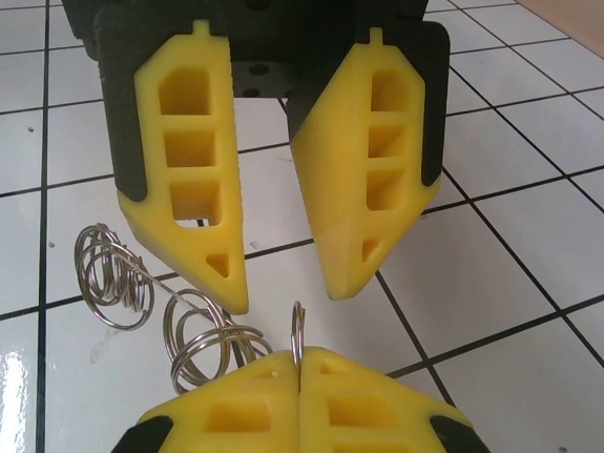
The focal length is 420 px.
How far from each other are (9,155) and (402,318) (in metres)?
0.310

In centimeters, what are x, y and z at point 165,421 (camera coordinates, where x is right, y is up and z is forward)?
(-2.1, -3.0, 6.3)

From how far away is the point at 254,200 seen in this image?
303 millimetres

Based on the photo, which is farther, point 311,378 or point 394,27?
point 394,27

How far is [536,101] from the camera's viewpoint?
0.422 metres

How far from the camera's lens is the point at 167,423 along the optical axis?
6.3 centimetres

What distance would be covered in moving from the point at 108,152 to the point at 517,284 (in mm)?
312

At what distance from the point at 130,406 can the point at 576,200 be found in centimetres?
34.9

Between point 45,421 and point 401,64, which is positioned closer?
point 401,64

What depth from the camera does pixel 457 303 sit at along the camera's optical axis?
26.4cm

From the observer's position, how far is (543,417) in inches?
8.84

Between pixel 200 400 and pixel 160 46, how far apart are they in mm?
68

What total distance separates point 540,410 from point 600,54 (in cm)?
47.3

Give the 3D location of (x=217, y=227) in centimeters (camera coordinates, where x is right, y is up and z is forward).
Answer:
(-1.9, 0.0, 9.2)

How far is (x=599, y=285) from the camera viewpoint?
28.3 centimetres

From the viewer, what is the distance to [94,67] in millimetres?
391

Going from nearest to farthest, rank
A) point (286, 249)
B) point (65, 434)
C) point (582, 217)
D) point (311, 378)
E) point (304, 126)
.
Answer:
point (311, 378) → point (304, 126) → point (65, 434) → point (286, 249) → point (582, 217)

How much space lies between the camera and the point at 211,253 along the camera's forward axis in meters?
0.092

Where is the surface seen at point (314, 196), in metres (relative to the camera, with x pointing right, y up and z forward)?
(0.004, 0.009, 0.127)

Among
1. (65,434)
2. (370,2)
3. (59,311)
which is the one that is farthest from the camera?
(59,311)

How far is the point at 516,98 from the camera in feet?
1.383

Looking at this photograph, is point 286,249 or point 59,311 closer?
point 59,311
